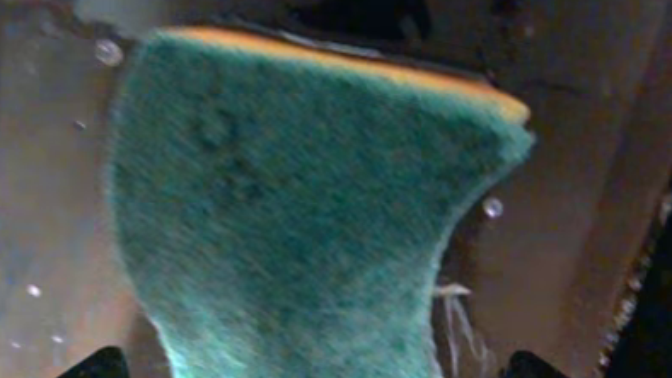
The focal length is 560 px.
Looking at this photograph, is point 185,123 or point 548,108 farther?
point 548,108

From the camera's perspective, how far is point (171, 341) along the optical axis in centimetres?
10.5

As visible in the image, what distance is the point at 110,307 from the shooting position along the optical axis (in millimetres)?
131

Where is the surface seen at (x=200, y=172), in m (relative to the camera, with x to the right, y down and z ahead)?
(-0.023, -0.003, 0.091)

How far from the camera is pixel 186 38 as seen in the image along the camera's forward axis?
86mm

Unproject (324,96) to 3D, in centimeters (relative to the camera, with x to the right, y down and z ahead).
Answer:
(-0.2, -1.4, 8.6)

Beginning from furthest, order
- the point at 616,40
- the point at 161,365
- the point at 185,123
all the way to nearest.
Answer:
the point at 161,365, the point at 616,40, the point at 185,123

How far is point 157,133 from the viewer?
9.1 centimetres

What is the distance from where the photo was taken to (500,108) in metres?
0.088

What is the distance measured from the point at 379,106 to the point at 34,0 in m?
0.080

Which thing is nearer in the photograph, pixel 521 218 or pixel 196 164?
pixel 196 164

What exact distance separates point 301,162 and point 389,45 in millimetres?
40

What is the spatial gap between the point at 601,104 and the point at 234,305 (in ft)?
0.281

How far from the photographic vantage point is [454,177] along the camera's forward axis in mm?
91

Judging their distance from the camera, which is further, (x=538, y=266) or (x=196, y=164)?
(x=538, y=266)

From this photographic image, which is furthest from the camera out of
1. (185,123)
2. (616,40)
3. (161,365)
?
(161,365)

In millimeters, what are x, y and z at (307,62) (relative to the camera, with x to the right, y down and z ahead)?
(-4, -19, 85)

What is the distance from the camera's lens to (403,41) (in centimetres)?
11.5

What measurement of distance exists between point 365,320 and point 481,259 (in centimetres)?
3.9

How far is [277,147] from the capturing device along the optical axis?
8.8 cm

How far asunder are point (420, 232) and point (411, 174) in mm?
11

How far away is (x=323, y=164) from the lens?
89 millimetres

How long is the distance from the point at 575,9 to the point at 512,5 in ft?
0.042
